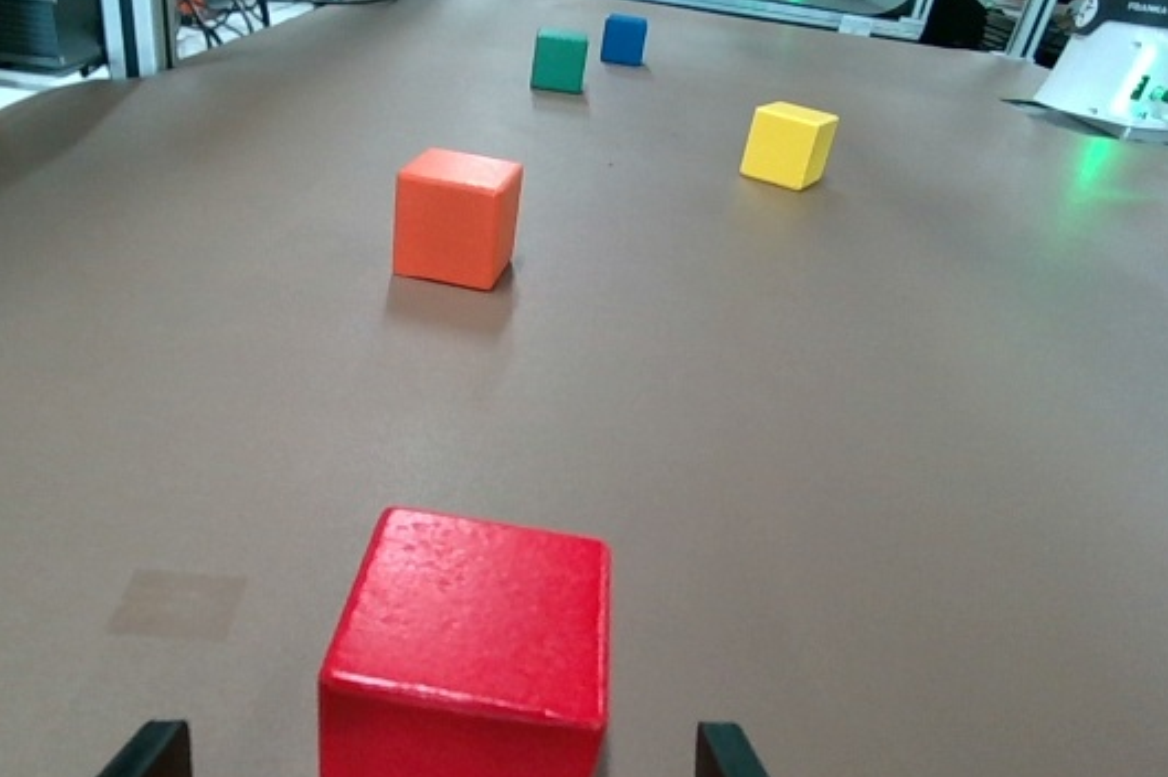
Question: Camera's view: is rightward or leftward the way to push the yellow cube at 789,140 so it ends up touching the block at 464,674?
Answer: leftward

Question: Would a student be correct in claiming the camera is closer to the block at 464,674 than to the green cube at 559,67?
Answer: yes

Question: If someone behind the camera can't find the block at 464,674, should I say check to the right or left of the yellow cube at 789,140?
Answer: left

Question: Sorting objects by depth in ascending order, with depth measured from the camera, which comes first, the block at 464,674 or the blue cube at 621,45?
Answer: the block

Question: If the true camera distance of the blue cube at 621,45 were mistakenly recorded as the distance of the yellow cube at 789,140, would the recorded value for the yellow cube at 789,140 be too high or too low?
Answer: too high

